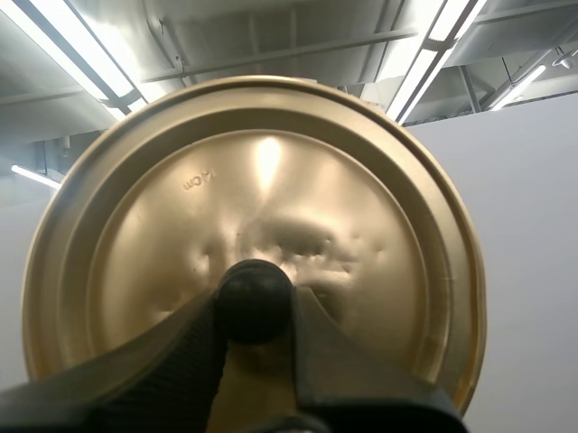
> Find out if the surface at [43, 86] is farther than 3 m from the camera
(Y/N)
N
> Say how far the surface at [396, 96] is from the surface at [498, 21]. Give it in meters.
approximately 0.77 m
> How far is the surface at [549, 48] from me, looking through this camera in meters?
approximately 2.64 m
